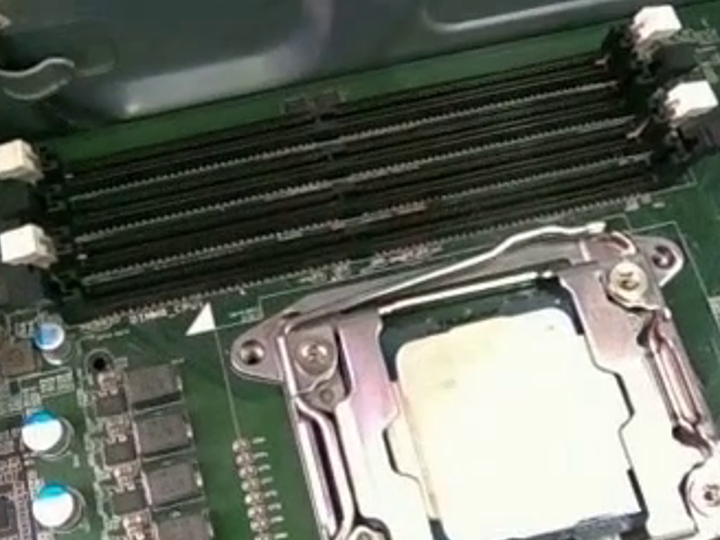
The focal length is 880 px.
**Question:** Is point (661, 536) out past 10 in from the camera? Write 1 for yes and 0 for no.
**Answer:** 0

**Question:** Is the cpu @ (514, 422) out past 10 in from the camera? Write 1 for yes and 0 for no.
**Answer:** 0

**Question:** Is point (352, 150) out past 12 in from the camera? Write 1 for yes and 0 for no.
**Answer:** 0

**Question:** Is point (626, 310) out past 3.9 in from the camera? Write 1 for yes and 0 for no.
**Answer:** 1

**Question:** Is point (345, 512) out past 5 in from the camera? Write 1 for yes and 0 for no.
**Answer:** 1

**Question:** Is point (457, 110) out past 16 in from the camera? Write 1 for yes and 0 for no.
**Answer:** 0

